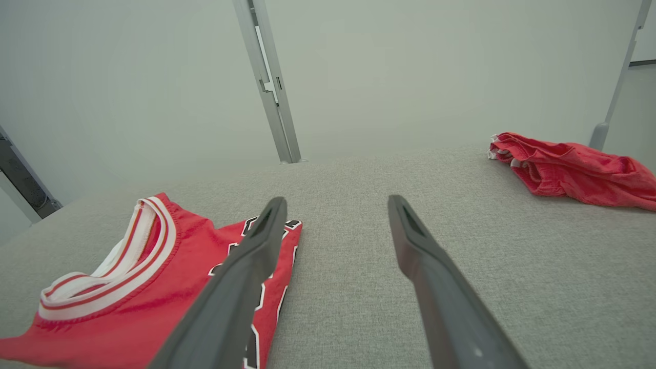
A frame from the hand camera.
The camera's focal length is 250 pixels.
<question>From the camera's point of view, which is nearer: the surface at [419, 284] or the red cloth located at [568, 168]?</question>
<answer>The surface at [419, 284].</answer>
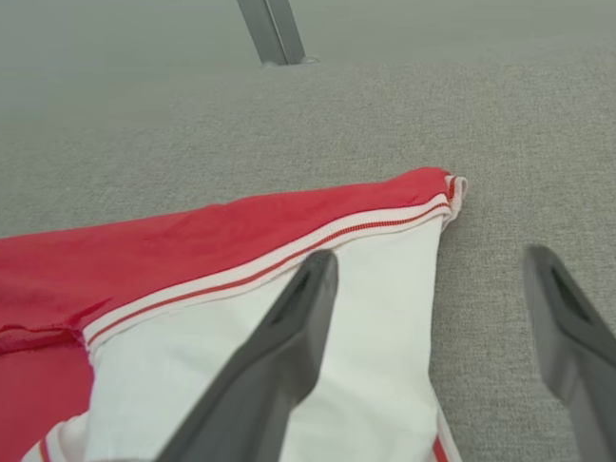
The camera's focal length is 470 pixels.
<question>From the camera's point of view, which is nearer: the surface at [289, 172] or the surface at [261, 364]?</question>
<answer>The surface at [261, 364].</answer>
